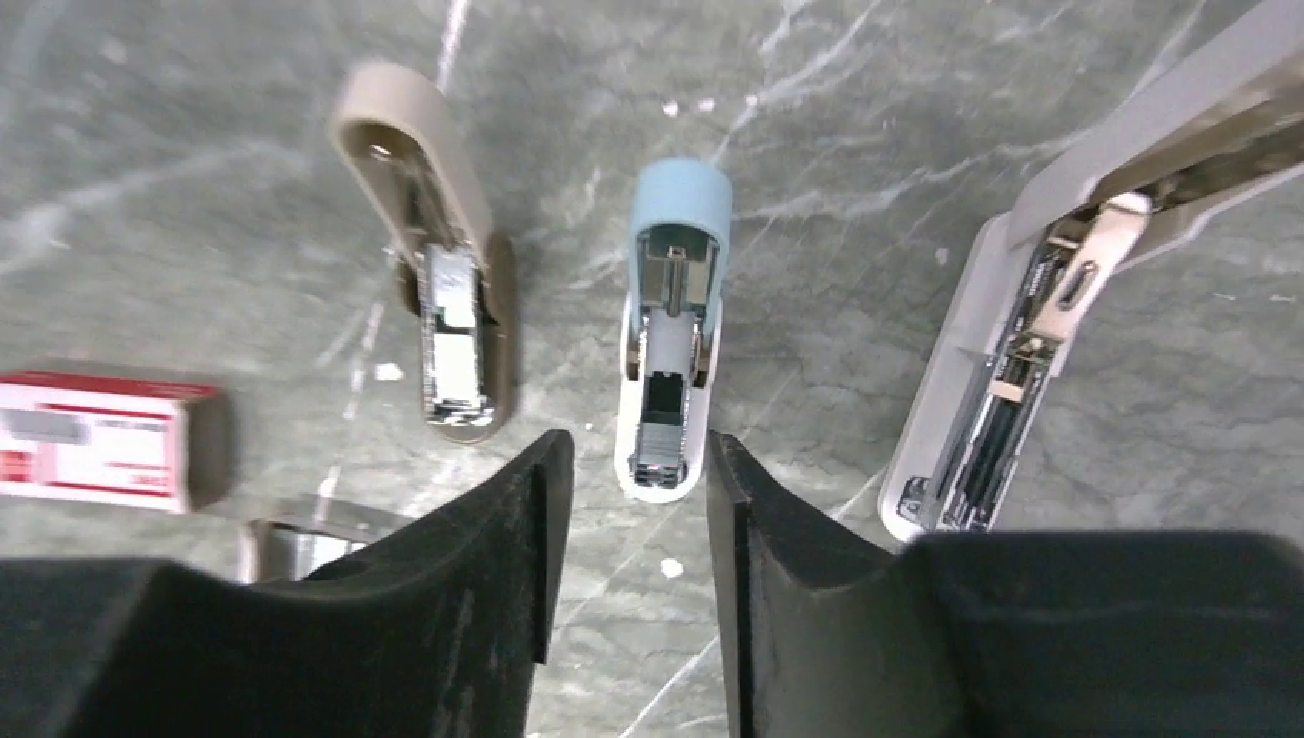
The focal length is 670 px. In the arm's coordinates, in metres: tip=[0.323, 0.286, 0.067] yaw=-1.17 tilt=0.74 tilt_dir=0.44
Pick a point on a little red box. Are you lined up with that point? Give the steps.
Little red box: at (116, 438)
Going straight down, the gripper lands at: (652, 408)
Offset right in the picture: about -0.168 m
Offset up in the picture: about -0.010 m
Picture right, in the arm's axes = (cos(yaw), sin(yaw)) = (cos(-1.17), sin(-1.17)) = (0.390, -0.921)
Picture up, in the arm's axes = (-sin(yaw), cos(yaw)) = (0.921, 0.390)
Move = offset right * picture right + offset up * picture up = -0.168 * (0.390, -0.921) + (-0.010) * (0.921, 0.390) = (-0.075, 0.151) m
Goal = tip + move = (0.323, 0.286) + (-0.075, 0.151) = (0.248, 0.437) m
Distance to move = sqrt((-0.075)^2 + 0.151^2) = 0.169 m
Lined up (within 0.02 m)? 0.169 >= 0.02, so no
